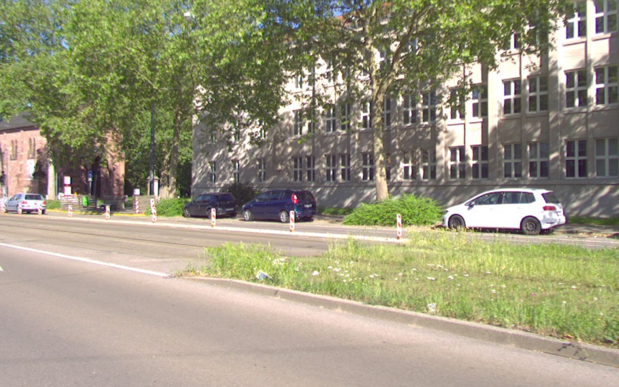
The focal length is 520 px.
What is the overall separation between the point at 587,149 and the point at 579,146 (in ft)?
15.3

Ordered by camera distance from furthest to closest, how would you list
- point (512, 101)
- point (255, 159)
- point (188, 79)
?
point (255, 159), point (512, 101), point (188, 79)

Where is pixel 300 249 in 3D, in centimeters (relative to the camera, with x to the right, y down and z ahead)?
(-19, 121, 1158)

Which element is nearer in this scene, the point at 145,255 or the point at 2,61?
the point at 145,255

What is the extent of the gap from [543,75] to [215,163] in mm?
28145

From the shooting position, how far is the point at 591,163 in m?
30.2

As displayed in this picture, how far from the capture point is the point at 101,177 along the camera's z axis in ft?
219

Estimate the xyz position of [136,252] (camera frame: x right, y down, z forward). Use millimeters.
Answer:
(-3811, 1255, 11628)

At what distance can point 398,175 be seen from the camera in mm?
33450

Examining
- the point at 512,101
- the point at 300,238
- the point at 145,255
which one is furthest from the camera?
the point at 512,101

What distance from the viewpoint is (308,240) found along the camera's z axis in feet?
47.6

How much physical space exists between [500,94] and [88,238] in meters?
23.0

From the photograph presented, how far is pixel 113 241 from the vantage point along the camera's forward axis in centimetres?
1456

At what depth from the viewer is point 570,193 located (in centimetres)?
2624

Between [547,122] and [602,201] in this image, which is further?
[547,122]

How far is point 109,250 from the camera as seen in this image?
11.9 metres

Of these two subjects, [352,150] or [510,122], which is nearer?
[510,122]

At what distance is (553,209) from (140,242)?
1312cm

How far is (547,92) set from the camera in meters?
27.5

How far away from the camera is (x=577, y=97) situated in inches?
1046

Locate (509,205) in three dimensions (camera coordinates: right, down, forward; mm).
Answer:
(6971, 392, 18067)

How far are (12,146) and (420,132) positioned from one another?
59451 mm

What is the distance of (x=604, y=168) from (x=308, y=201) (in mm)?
14959
